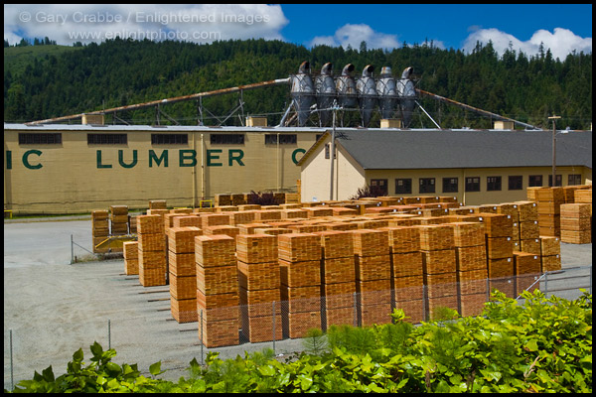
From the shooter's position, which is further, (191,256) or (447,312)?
(191,256)

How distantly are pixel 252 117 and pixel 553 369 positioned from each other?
5538 centimetres

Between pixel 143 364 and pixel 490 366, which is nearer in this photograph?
pixel 490 366

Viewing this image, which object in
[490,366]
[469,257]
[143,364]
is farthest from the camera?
[469,257]

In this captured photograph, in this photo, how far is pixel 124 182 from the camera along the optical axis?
5281 centimetres

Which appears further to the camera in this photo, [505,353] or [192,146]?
[192,146]

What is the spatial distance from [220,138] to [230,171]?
3314 mm

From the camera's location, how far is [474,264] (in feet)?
60.4

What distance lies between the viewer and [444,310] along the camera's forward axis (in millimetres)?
7137

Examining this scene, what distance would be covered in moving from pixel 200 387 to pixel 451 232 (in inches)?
552

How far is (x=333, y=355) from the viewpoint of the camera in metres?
5.93

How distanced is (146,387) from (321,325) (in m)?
11.4

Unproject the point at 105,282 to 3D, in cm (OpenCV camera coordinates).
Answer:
(-821, 358, 2467)

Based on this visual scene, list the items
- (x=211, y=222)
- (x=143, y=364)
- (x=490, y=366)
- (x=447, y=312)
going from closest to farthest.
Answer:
(x=490, y=366) → (x=447, y=312) → (x=143, y=364) → (x=211, y=222)

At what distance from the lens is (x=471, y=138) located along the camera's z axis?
52.5m

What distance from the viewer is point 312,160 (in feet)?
163

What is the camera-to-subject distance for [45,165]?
4988cm

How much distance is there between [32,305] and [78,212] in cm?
3278

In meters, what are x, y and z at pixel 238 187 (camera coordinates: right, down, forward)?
(-5.76, -1.11, 56.28)

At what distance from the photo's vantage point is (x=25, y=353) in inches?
604

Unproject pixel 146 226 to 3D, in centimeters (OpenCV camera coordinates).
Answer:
(-604, 113, 2305)

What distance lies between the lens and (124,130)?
52.4 metres

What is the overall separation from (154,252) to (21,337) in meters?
7.06
